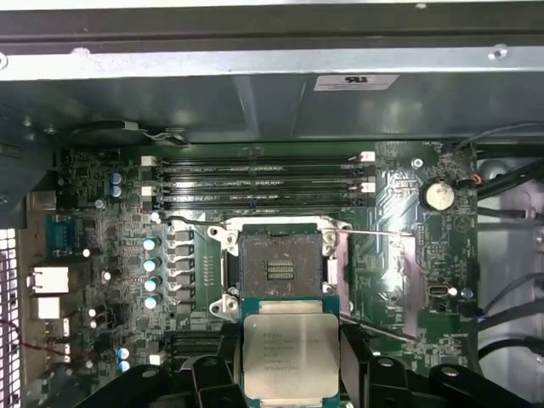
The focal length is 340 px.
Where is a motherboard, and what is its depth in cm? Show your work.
Position in the image: (195, 235)
Edges: (36, 272), (476, 251)
Apparent size = √((476 − 36)² + (272 − 251)²) = 441 px
True size ≈ 30.3 cm
Depth = focal length × true size ÷ apparent size = 340 × 30.3 ÷ 441 = 23.4 cm
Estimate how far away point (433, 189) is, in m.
0.237
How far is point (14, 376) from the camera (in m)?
0.204
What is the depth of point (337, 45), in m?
0.092
